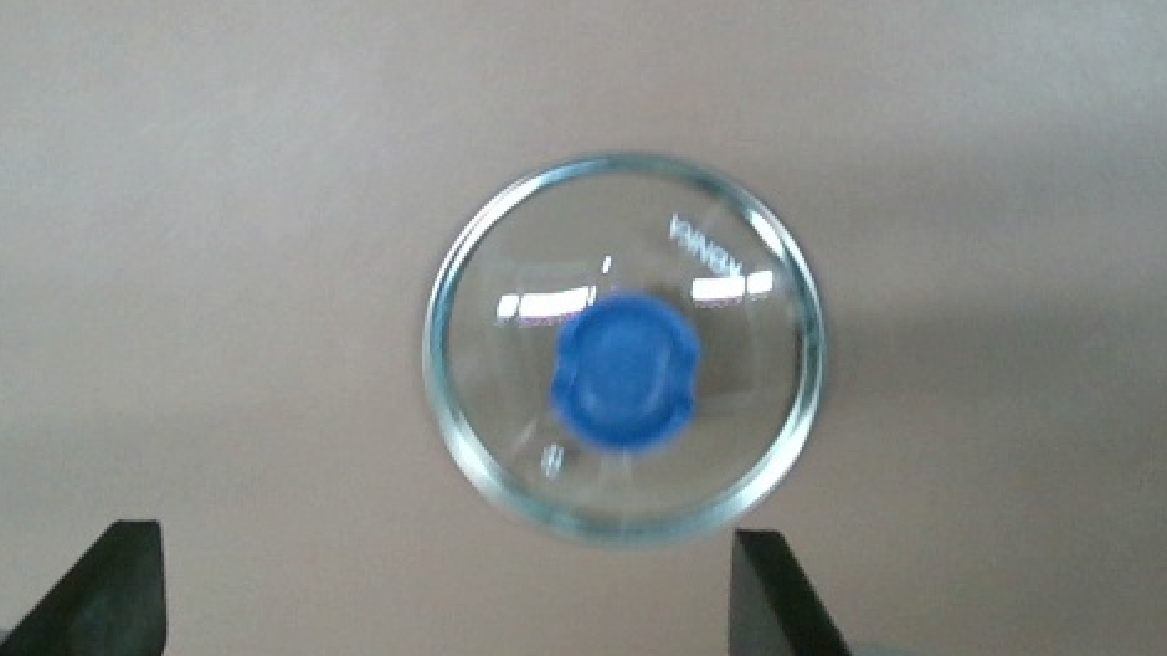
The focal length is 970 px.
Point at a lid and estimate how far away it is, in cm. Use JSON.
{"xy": [626, 314], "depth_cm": 37.9}
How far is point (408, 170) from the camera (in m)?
0.426
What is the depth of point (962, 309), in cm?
40.7
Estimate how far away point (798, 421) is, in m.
0.413
